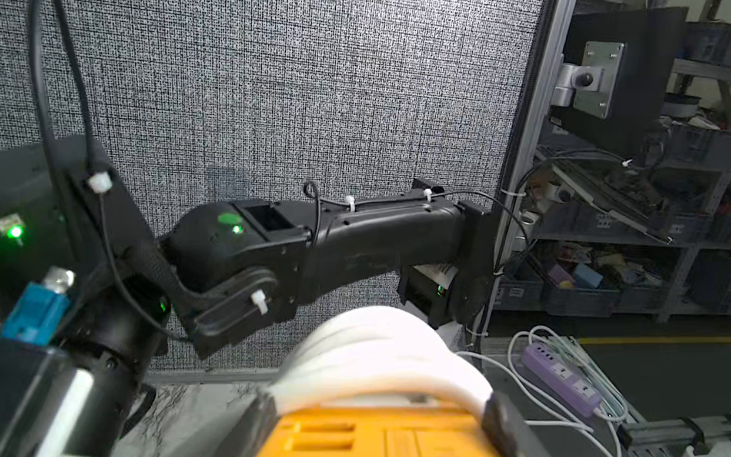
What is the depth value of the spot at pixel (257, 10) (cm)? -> 57.0 centimeters
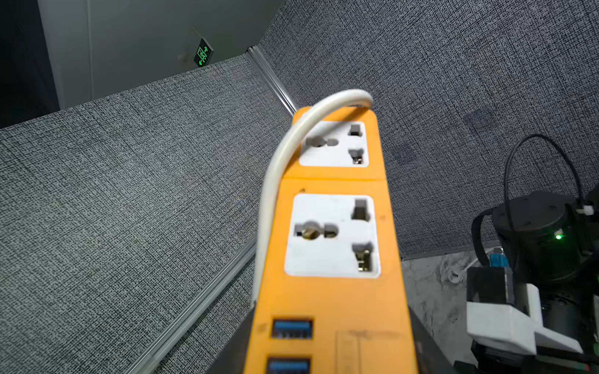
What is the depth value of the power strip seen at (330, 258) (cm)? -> 7.5 centimeters
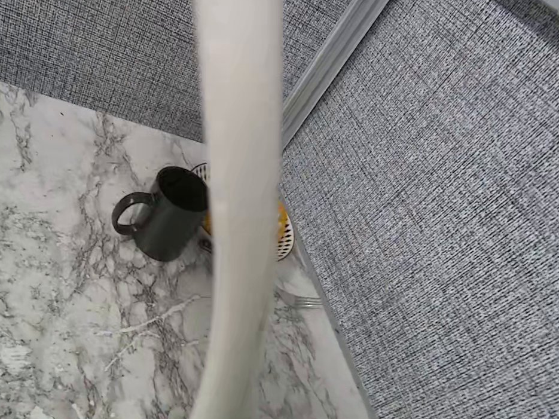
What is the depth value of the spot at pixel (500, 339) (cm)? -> 54.1 centimeters
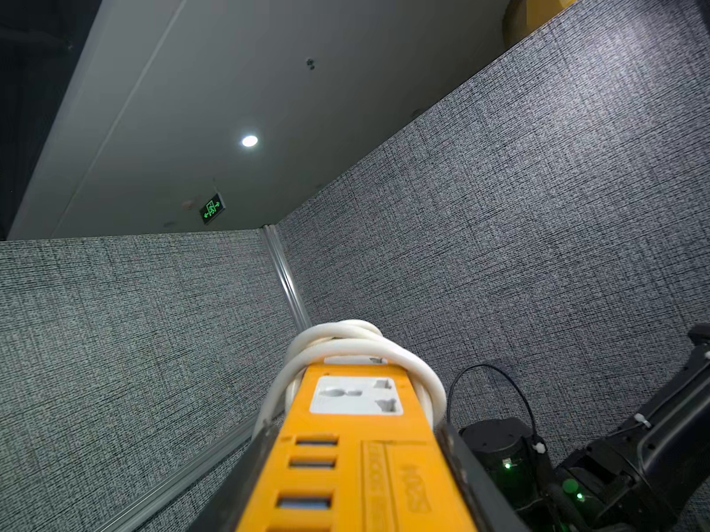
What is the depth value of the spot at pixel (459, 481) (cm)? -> 6.4 centimeters
